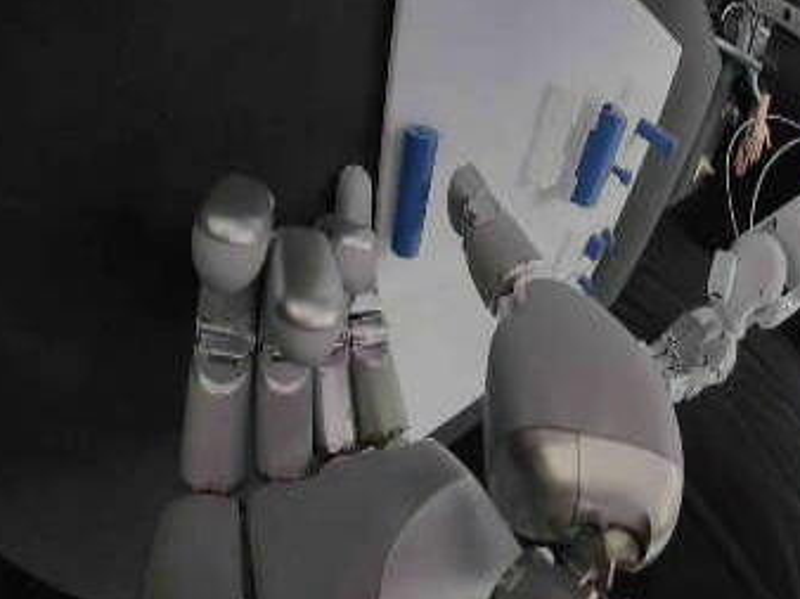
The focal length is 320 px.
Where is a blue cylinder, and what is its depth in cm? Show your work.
Pixel: (604, 150)
Edges: (579, 205), (617, 108)
Apparent span = √((617 − 579)² + (205 − 108)²) = 104 px
Real span ≈ 6.2 cm
Depth = focal length × real span / apparent span = 320 × 6.2 / 104 = 19.1 cm
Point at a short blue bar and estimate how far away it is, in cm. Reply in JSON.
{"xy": [415, 190], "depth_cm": 13.2}
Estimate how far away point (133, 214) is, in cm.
8.7
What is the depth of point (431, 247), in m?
0.179
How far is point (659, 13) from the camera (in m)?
0.205
